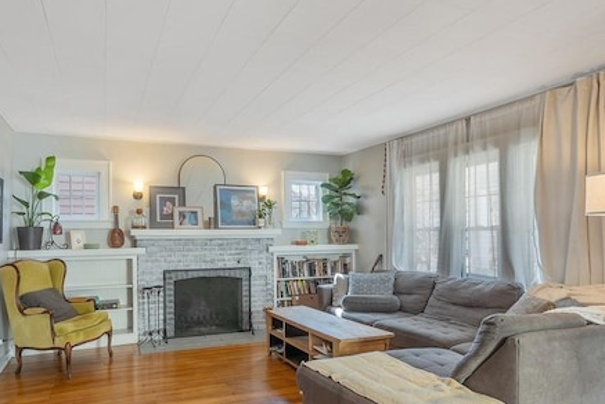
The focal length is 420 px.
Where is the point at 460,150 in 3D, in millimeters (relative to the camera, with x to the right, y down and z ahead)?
(1576, -510, 4527)

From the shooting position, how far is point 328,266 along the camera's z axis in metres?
6.00

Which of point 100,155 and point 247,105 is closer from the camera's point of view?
point 247,105

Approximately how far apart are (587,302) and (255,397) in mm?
2391

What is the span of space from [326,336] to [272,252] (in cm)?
239

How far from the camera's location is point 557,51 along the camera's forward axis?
3003mm

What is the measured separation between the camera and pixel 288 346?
4.11m

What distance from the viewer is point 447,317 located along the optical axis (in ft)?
13.3

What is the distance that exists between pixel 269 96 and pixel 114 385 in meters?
2.76

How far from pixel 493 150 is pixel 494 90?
703 millimetres

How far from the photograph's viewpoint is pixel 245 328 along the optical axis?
5.36 m

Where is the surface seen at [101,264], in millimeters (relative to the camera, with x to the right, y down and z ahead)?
(-2391, 749, 4783)

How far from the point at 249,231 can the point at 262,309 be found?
1.04 m

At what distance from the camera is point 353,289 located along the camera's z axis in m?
4.69

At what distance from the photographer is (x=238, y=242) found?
5.44 meters

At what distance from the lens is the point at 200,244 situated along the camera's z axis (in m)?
5.23

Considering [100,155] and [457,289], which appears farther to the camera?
[100,155]

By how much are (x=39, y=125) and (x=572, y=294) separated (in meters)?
5.04

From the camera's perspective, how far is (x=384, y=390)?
2007 millimetres

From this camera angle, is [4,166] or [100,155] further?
[100,155]

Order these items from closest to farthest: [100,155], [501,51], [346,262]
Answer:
[501,51]
[100,155]
[346,262]

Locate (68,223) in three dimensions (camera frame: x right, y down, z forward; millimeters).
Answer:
(-2743, 251, 4707)

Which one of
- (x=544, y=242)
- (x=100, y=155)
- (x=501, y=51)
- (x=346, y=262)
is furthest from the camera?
(x=346, y=262)
